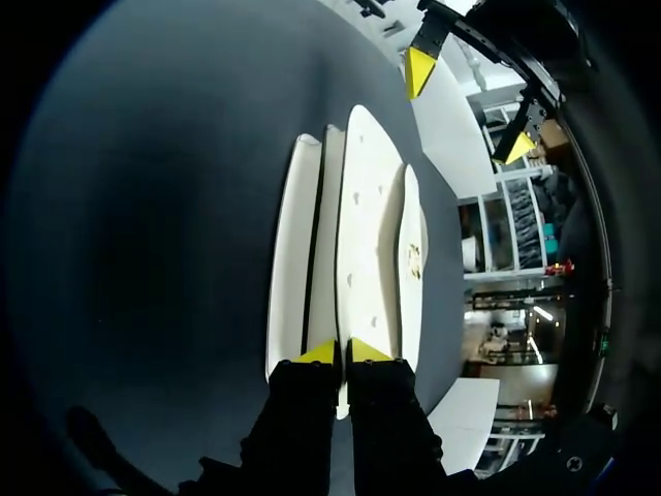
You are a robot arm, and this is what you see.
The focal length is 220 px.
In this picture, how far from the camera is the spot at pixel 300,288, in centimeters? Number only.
14.0
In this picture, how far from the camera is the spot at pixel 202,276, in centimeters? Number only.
10.6
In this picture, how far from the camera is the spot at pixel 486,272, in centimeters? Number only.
199.5
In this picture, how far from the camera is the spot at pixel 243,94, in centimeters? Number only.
12.6
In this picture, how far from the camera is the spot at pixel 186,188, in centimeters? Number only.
10.0
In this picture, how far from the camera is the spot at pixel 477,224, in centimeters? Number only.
243.3
